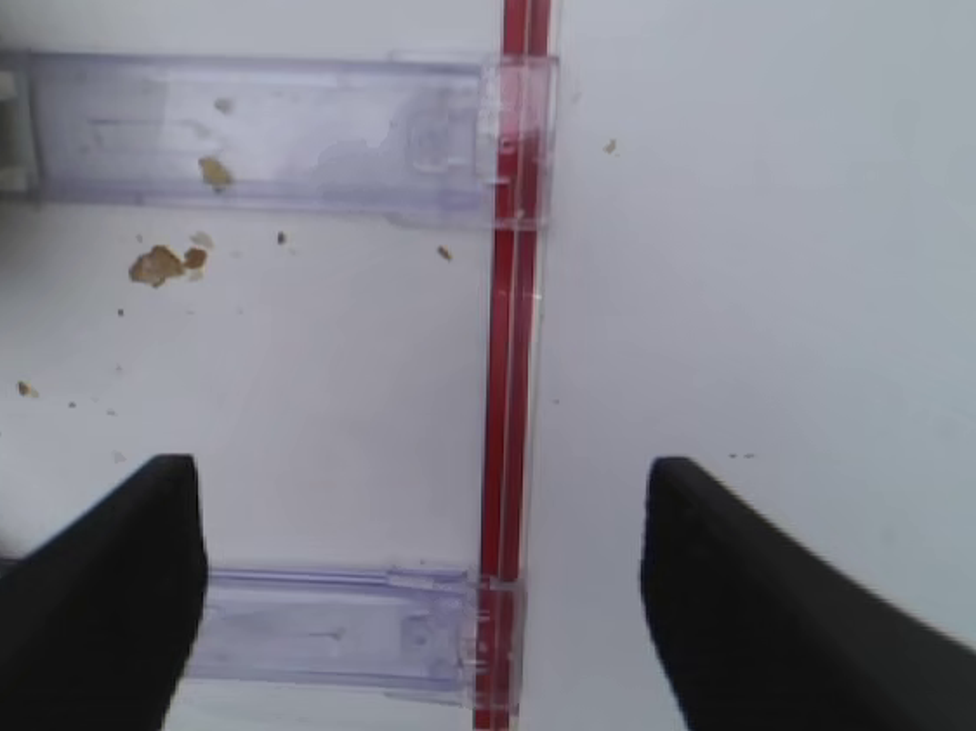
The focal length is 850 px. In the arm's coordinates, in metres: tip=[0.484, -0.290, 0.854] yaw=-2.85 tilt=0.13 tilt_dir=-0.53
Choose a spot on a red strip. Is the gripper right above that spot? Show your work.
Red strip: pixel (520, 245)
Spot straight below the gripper: (454, 325)
Offset right in the image: about 0.015 m
Offset up in the image: about 0.021 m
Image right, in the arm's axes = (cos(yaw), sin(yaw)) = (cos(-2.85), sin(-2.85)) = (-0.958, -0.287)
Image up, in the arm's axes = (-sin(yaw), cos(yaw)) = (0.287, -0.958)
Move = offset right * image right + offset up * image up = 0.015 * (-0.958, -0.287) + 0.021 * (0.287, -0.958) = (-0.008, -0.024) m
New position = tip + move = (0.484, -0.290) + (-0.008, -0.024) = (0.476, -0.314) m
Length of the move = sqrt((-0.008)^2 + (-0.024)^2) = 0.025 m
Lined up (within 0.02 m)? 0.025 >= 0.02, so no
